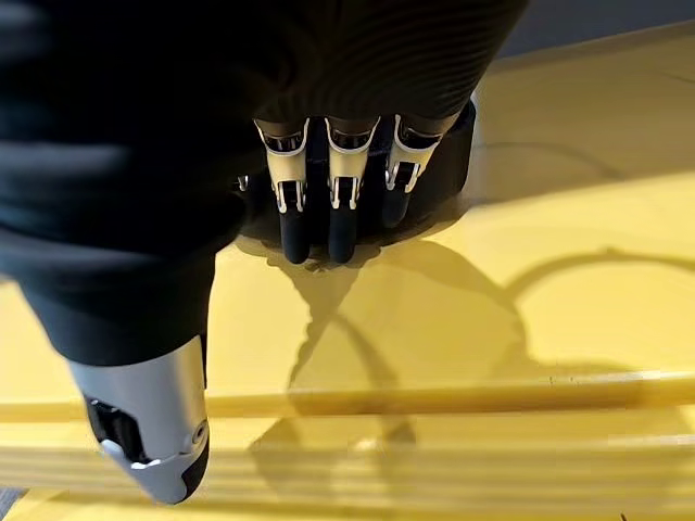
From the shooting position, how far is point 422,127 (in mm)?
118

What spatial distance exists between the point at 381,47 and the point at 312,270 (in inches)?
4.82

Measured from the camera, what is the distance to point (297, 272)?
0.599ft

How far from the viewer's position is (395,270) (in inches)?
6.53

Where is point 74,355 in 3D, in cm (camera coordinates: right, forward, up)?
(-4.9, 6.5, -1.5)

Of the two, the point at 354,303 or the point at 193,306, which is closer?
the point at 193,306

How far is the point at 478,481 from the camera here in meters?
0.115

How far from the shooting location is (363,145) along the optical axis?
0.141 m

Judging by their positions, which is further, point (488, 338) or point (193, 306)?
point (488, 338)

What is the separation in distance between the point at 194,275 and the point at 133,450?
47 millimetres

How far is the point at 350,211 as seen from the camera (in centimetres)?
16.6

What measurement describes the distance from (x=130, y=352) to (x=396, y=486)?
10.1 centimetres

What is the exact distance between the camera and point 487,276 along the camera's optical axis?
151 millimetres

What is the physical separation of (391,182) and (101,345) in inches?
4.85

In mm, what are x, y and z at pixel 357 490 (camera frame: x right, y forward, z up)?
(10, 123, -76)

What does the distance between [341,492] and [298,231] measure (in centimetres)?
11.3

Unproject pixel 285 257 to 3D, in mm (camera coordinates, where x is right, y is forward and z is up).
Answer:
(-26, 193, 11)

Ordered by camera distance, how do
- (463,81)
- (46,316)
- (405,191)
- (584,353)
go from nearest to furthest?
1. (46,316)
2. (463,81)
3. (584,353)
4. (405,191)

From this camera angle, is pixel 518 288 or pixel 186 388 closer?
pixel 186 388

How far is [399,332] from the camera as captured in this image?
0.463 ft

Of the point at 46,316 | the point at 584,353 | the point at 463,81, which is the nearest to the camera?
the point at 46,316

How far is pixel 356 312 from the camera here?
15.4 cm

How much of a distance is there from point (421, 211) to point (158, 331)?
0.153 meters
